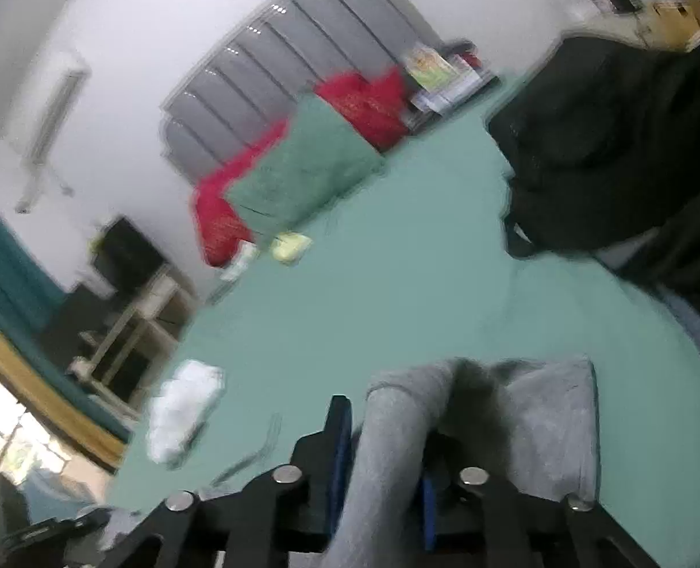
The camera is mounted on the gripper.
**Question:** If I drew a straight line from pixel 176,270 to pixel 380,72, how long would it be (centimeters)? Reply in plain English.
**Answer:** Pixel 176,270 and pixel 380,72 are 157.1 centimeters apart.

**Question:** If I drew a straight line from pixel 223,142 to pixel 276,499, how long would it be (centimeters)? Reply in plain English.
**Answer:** Pixel 223,142 and pixel 276,499 are 182.4 centimeters apart.

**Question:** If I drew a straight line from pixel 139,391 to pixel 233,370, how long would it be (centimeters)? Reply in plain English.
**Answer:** Pixel 139,391 and pixel 233,370 are 148.3 centimeters apart.

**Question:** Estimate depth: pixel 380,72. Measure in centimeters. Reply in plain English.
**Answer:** From the viewpoint of this photo, pixel 380,72 is 135.8 centimeters away.

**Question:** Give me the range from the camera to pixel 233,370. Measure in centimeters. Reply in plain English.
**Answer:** The distance between the lens and pixel 233,370 is 63.2 centimeters.

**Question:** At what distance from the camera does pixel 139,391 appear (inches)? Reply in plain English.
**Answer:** Pixel 139,391 sits 65.8 inches from the camera.

